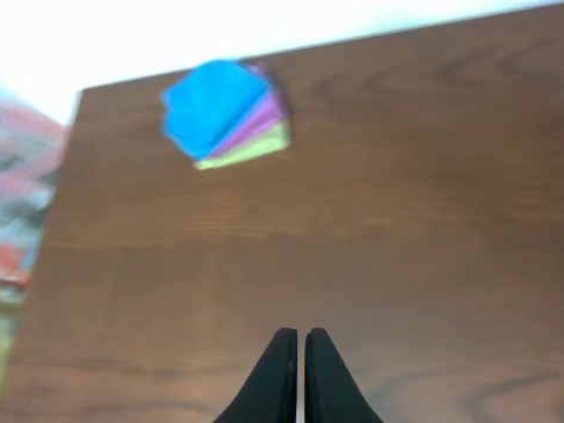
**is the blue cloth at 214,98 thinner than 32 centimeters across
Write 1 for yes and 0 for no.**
1

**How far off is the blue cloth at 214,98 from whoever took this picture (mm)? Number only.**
590

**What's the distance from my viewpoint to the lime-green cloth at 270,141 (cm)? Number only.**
61.0

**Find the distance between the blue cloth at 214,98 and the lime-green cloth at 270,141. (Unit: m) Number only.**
0.109

